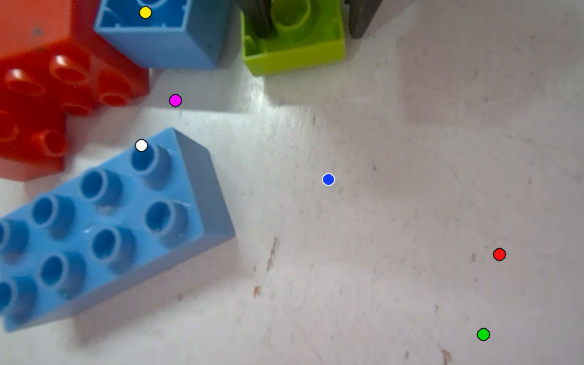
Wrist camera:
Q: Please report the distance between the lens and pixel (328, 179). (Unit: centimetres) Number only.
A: 8.9
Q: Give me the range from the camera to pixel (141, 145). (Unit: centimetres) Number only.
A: 8.1
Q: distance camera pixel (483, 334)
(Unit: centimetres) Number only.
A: 7.2
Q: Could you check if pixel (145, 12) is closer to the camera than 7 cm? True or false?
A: false
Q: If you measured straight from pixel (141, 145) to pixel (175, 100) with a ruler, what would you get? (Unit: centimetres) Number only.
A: 3.4
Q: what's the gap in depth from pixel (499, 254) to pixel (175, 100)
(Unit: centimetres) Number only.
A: 3.5
